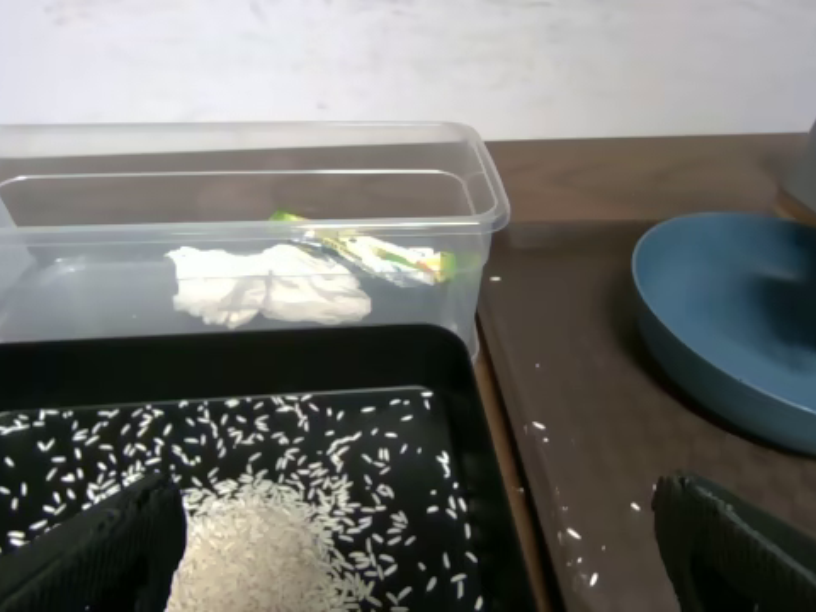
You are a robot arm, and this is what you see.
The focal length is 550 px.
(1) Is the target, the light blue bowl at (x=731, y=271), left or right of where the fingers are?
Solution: right
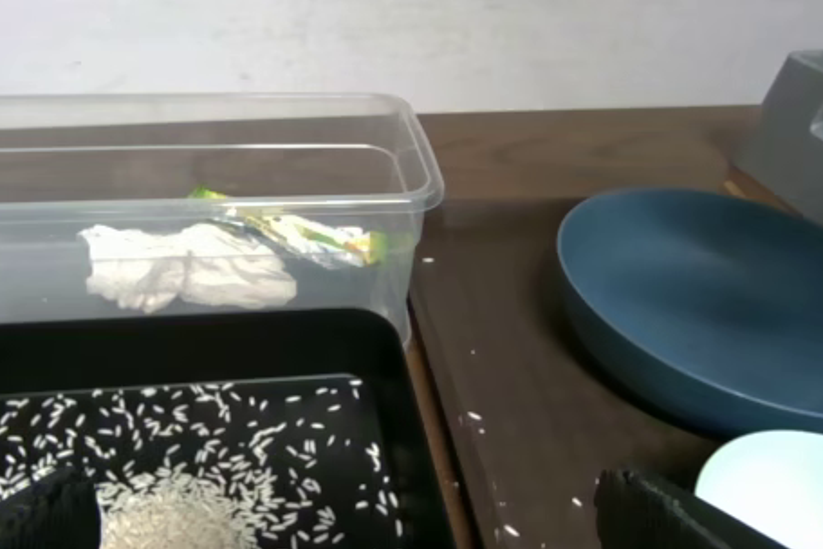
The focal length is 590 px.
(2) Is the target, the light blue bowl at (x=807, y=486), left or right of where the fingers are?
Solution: right
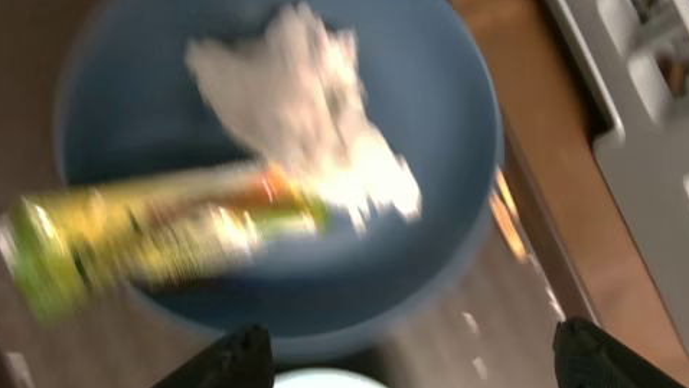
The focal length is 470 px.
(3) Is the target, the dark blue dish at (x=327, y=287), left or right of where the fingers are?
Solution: left
